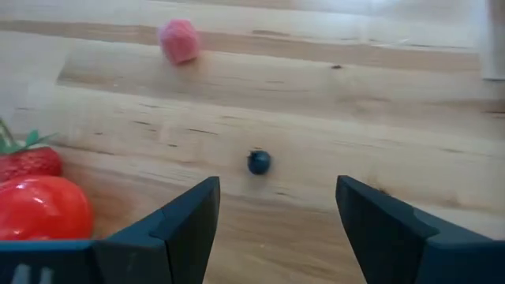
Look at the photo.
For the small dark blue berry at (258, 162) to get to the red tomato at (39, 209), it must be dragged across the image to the left.
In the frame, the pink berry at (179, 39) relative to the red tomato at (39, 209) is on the right.
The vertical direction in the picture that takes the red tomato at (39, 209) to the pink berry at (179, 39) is up.
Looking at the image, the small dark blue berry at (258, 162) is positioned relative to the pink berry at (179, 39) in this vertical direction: down.
